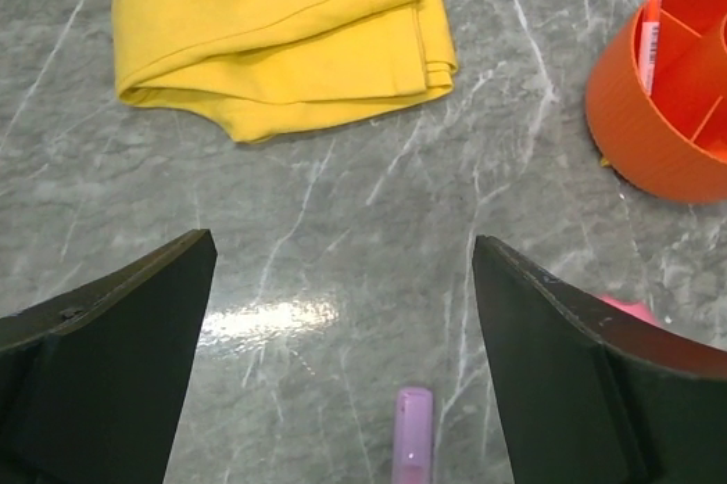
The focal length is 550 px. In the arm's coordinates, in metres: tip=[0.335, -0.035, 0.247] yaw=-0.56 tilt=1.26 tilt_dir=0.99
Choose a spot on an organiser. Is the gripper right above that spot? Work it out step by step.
Organiser: at (722, 128)
Going straight down, the gripper lands at: (335, 334)
Gap right in the image: about 0.260 m
Gap up in the image: about 0.133 m
Image right, in the arm's axes = (cos(yaw), sin(yaw)) = (cos(-0.56), sin(-0.56)) = (0.847, -0.531)
Image up, in the arm's axes = (-sin(yaw), cos(yaw)) = (0.531, 0.847)
Move = gap right * image right + gap up * image up = 0.260 * (0.847, -0.531) + 0.133 * (0.531, 0.847) = (0.291, -0.025) m
Goal = tip + move = (0.335, -0.035) + (0.291, -0.025) = (0.626, -0.060) m
Distance to move = sqrt(0.291^2 + (-0.025)^2) = 0.292 m
Lined up (within 0.02 m)? 0.292 >= 0.02, so no
